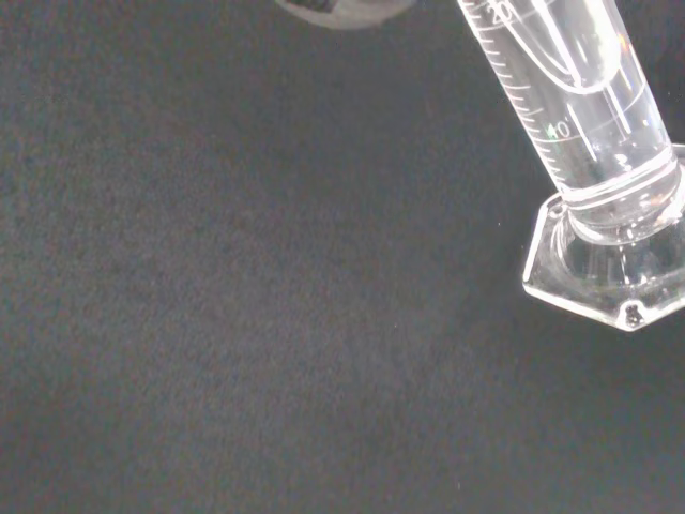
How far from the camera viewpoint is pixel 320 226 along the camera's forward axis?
0.953 ft

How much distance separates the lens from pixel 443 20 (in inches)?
10.79

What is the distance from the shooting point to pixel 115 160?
10.26 inches

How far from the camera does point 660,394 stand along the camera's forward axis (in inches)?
14.62

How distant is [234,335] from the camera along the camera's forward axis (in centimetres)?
29.7

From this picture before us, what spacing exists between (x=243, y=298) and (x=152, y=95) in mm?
94

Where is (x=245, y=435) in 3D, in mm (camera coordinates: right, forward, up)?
(-48, 315, -85)

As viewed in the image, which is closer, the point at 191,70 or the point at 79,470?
the point at 191,70

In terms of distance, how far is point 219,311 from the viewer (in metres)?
0.292

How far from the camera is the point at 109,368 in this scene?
28.8 centimetres

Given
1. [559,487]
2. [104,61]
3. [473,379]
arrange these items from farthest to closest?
[559,487] > [473,379] > [104,61]

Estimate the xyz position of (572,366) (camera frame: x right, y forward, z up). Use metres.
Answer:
(0.120, 0.350, -0.058)

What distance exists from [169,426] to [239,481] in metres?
0.047

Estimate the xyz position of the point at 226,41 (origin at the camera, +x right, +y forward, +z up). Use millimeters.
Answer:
(-46, 256, 85)

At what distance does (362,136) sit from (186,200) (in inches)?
3.12

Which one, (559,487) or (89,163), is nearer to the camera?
(89,163)

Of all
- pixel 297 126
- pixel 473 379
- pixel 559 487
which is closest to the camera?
pixel 297 126

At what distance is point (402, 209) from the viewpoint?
29.7 cm

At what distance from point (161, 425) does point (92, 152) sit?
0.128 m

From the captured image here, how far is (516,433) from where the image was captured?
356mm

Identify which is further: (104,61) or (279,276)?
(279,276)

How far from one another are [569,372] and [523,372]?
0.090 ft

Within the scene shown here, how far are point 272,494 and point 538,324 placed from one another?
0.160 m
